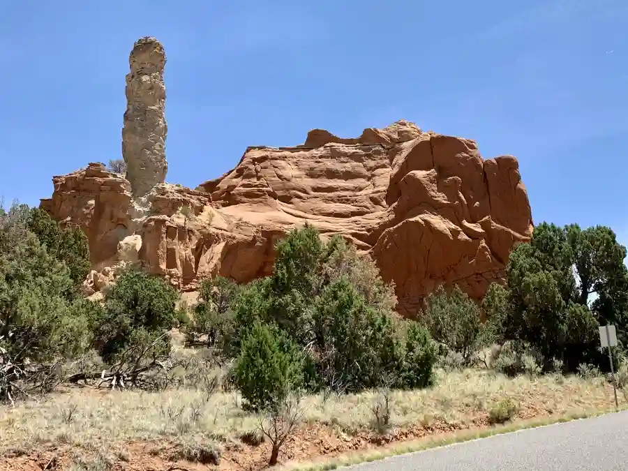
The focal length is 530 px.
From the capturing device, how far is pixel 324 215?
1937 inches

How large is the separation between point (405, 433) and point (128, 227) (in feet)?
107

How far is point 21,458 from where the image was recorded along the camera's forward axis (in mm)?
8469

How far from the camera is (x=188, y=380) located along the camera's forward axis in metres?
17.7

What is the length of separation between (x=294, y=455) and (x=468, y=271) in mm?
35340

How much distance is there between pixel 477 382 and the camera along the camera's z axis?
17094 millimetres

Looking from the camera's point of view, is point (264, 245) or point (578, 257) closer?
point (578, 257)

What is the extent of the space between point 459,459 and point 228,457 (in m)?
4.10

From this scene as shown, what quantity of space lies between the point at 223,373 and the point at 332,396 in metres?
5.14

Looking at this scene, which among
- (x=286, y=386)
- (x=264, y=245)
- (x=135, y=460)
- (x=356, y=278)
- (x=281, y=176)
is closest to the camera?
(x=135, y=460)

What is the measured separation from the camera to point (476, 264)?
43094mm

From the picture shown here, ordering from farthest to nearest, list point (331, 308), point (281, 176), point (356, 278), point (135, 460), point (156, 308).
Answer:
1. point (281, 176)
2. point (156, 308)
3. point (356, 278)
4. point (331, 308)
5. point (135, 460)

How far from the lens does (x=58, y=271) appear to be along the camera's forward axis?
21.0 m

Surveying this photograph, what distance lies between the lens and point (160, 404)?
13031 mm

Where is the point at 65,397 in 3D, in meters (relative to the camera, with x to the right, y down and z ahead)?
(-6.74, 4.39, 14.42)

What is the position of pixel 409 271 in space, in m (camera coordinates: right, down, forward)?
(7.86, 2.91, 43.59)

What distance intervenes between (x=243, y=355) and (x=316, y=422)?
7.34ft

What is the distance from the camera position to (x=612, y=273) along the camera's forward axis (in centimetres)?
2055

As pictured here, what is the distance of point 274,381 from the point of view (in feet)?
38.3

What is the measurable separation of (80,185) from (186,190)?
7.81 metres

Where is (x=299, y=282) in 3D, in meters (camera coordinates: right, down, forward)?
(-0.51, 1.67, 19.05)

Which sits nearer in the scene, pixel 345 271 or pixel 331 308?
pixel 331 308
